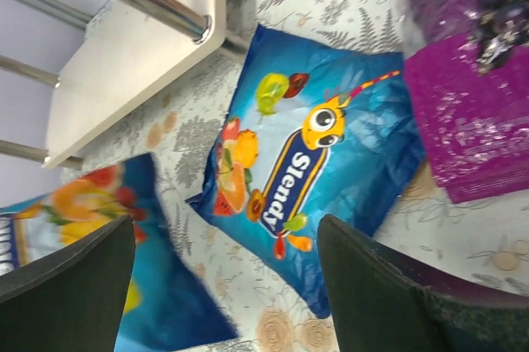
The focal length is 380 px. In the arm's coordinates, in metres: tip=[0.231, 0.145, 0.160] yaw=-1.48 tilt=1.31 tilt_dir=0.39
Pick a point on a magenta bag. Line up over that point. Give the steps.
Magenta bag: pixel (495, 28)
Spot straight below the gripper: (403, 251)
Offset right in the picture ≈ 0.086 m
Offset up in the picture ≈ 0.090 m
Picture right, in the arm's axes = (cos(yaw), sin(yaw)) = (cos(-1.48), sin(-1.48)) = (0.091, -0.996)
Picture up, in the arm's axes = (-sin(yaw), cos(yaw)) = (0.996, 0.091)
Move = offset right × picture right + offset up × picture up = 0.086 × (0.091, -0.996) + 0.090 × (0.996, 0.091) = (0.097, -0.077) m
Target = tip + move = (0.231, 0.145) + (0.097, -0.077) = (0.328, 0.068) m
Length of the move = √(0.097² + (-0.077)²) = 0.124 m
Lined up before the move (within 0.02 m)? 0.124 ≥ 0.02, so no
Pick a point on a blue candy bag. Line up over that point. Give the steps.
Blue candy bag: pixel (316, 155)
Spot straight below the gripper: (403, 251)
Offset right in the picture ≈ -0.036 m
Offset up in the picture ≈ 0.069 m
Picture right, in the arm's axes = (cos(yaw), sin(yaw)) = (cos(-1.48), sin(-1.48)) = (0.091, -0.996)
Picture up, in the arm's axes = (-sin(yaw), cos(yaw)) = (0.996, 0.091)
Move = offset right × picture right + offset up × picture up = -0.036 × (0.091, -0.996) + 0.069 × (0.996, 0.091) = (0.065, 0.042) m
Target = tip + move = (0.231, 0.145) + (0.065, 0.042) = (0.296, 0.187) m
Length of the move = √(0.065² + 0.042²) = 0.077 m
Lined up before the move (within 0.02 m)? 0.077 ≥ 0.02, so no
